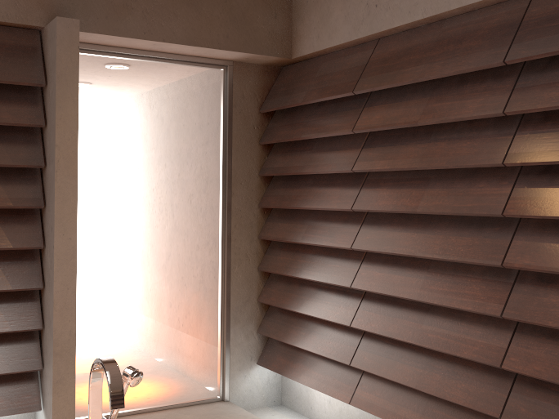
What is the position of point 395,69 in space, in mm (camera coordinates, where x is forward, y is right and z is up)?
(3265, 531, 637)

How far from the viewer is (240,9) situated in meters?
4.00

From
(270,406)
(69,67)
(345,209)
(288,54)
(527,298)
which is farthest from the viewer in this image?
(270,406)

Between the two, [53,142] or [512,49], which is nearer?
[512,49]

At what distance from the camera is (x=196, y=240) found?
13.8ft

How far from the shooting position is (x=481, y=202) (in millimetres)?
2772

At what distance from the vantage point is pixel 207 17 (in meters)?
3.91

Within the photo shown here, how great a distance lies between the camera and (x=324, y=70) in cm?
390

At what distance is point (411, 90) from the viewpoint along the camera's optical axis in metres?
3.26

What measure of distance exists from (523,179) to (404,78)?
0.78 m

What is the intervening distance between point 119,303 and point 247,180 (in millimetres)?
1015

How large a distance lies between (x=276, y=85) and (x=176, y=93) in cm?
61

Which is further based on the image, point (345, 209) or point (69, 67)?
point (345, 209)

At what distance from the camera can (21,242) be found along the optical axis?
3.42m

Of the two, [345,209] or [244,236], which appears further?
[244,236]

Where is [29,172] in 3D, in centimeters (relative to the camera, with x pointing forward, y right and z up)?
(350, -118, 17)

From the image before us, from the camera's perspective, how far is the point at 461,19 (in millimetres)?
3043

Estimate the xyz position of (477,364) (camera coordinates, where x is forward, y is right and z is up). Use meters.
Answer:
(2.88, 0.80, -0.62)

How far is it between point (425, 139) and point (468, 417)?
1.18 m

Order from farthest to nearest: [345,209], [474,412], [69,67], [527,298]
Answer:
[345,209], [69,67], [474,412], [527,298]

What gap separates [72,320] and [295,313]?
51.1 inches

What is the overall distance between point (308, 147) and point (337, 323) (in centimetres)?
100

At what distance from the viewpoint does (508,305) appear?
104 inches
